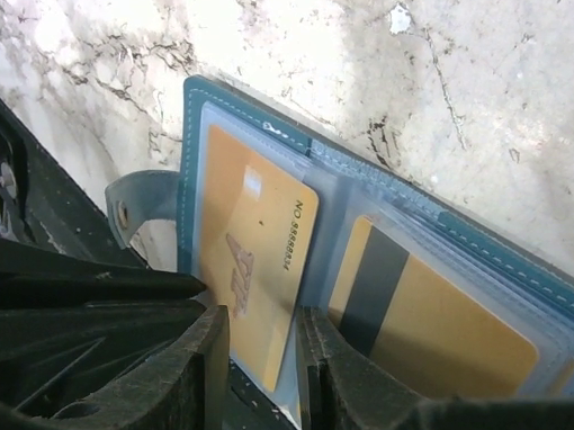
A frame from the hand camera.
[INFO] the gold credit card near 413,323 distance from fingertips (centimetres): 4.6
